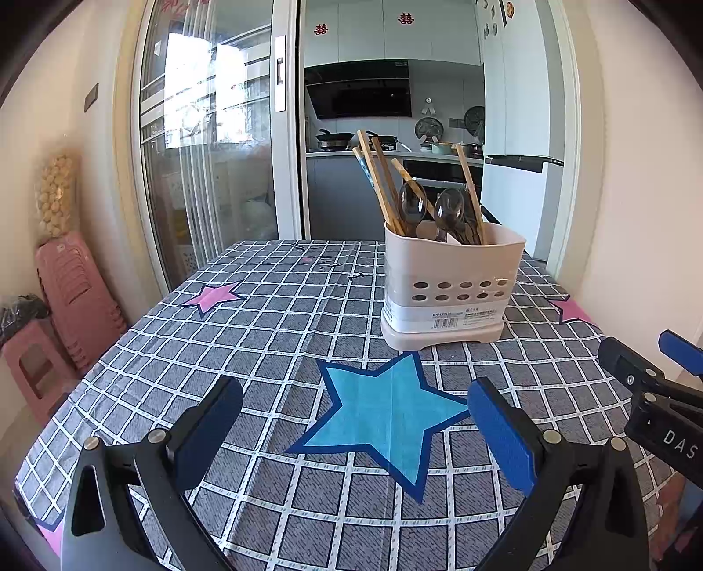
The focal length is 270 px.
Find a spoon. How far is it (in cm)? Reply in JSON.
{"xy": [411, 207], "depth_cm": 27.9}
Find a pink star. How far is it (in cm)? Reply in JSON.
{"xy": [208, 298], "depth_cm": 41.2}
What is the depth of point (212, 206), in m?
0.717
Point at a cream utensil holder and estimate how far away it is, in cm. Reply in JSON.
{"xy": [447, 292], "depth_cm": 26.5}
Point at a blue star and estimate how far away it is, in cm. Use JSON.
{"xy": [386, 413], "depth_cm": 22.6}
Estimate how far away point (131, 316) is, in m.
1.027
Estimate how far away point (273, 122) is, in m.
0.525
